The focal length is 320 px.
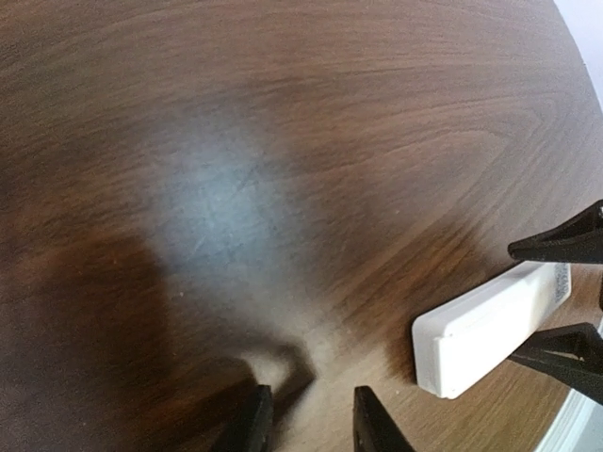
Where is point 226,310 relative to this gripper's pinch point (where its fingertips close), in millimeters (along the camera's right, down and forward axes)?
(-27, -29, 3)

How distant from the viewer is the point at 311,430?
10.6 cm

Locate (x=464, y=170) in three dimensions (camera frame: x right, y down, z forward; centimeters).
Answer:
(8.1, -3.4, 15.0)

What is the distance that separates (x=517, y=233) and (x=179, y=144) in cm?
19.3

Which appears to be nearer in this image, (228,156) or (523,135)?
(228,156)

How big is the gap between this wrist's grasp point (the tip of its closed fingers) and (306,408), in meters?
0.016

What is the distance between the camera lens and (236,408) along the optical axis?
9.5 centimetres

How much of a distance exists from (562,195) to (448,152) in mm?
170

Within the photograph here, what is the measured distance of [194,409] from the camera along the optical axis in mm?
89

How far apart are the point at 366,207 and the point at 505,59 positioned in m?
0.198

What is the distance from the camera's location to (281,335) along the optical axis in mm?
103

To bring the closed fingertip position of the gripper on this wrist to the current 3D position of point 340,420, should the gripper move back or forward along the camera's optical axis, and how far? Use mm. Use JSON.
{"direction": "forward", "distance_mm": 18}

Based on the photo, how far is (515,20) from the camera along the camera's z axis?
222 mm

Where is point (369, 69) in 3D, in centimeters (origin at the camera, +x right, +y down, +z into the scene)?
(2.7, -7.5, 12.7)

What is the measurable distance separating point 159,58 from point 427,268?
13.6cm

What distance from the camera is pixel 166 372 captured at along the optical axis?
0.086 metres

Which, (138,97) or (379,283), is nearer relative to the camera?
(138,97)

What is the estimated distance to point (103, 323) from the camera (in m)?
0.079

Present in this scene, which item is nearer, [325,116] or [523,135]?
[325,116]

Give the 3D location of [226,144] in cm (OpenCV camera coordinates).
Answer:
(-2.7, -3.0, 9.9)

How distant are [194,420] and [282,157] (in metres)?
0.095

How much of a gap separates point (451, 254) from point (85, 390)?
0.521 ft

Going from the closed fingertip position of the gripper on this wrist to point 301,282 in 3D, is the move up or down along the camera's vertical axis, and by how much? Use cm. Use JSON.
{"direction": "up", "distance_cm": 3.7}

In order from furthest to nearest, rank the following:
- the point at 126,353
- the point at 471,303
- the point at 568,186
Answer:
the point at 568,186, the point at 471,303, the point at 126,353

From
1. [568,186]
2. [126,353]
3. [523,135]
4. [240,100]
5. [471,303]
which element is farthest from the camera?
[568,186]

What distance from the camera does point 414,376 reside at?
128mm

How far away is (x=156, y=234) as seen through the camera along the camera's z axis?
0.291 ft
